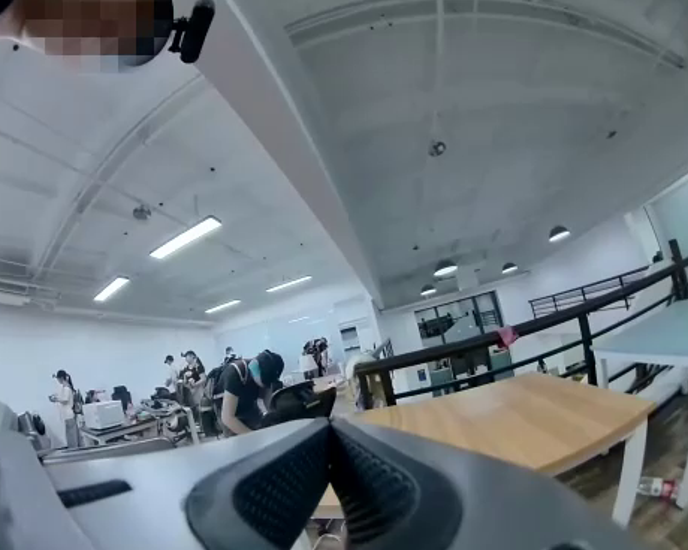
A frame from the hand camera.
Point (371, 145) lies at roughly 2881 mm from the camera.
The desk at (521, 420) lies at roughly 577 mm from the camera.
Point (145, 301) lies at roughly 4598 mm from the camera.
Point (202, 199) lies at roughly 3144 mm from the camera.
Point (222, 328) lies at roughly 5969 mm from the camera.
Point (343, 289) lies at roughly 6249 mm from the camera.
